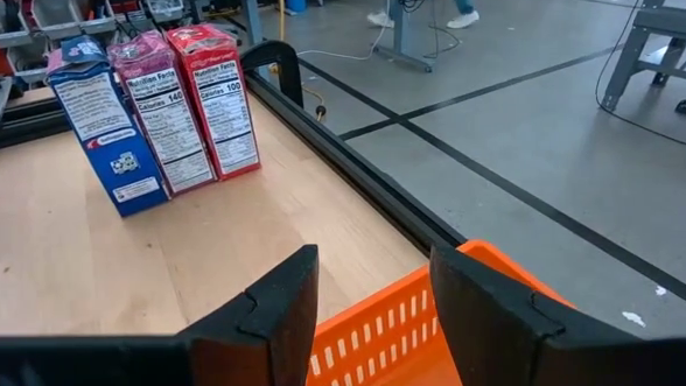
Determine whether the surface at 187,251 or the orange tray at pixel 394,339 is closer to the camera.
the orange tray at pixel 394,339
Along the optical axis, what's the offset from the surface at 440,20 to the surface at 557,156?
about -1.98 meters
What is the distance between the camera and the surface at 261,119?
about 0.44 meters
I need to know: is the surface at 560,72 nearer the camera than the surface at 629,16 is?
yes
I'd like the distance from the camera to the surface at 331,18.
about 4.10 meters
